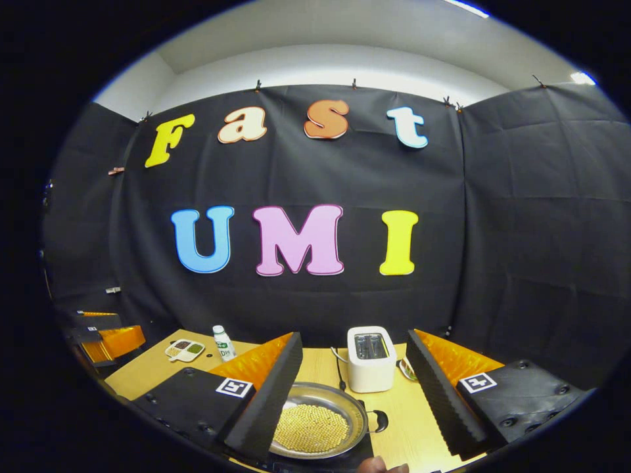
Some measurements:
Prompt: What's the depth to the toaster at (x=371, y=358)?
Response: Approx. 436 mm

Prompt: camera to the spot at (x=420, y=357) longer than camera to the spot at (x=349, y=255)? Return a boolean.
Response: False

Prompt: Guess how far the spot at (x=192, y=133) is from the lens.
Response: Approx. 844 mm

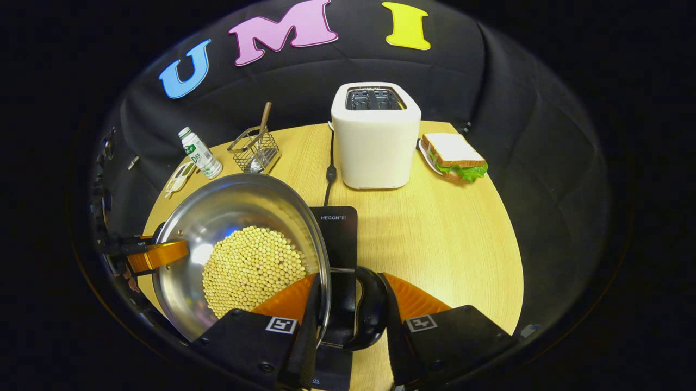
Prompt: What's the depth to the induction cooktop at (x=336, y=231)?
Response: Approx. 223 mm

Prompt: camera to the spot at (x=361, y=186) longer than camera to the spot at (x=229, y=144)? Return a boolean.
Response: False

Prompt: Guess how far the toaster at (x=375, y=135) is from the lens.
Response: Approx. 209 mm

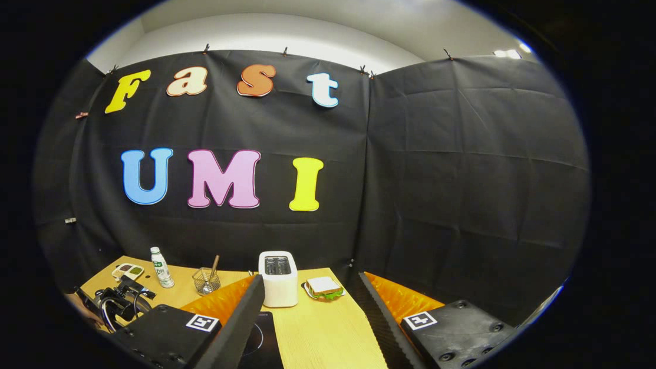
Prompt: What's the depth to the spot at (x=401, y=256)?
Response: Approx. 865 mm

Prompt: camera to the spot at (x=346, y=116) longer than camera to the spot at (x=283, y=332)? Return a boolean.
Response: True

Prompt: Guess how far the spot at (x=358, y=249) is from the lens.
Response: Approx. 1101 mm

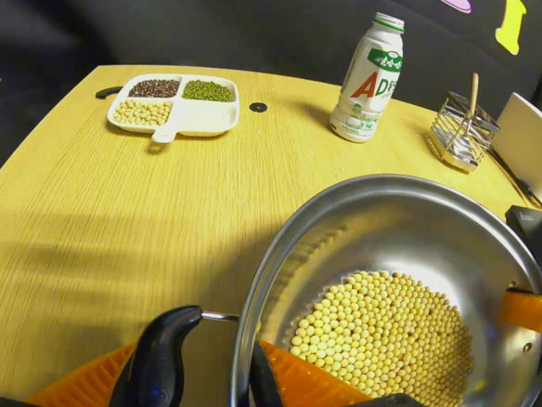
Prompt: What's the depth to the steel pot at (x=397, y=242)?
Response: Approx. 239 mm

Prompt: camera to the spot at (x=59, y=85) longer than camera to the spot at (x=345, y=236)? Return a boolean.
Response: True

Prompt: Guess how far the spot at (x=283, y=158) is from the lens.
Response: Approx. 322 mm

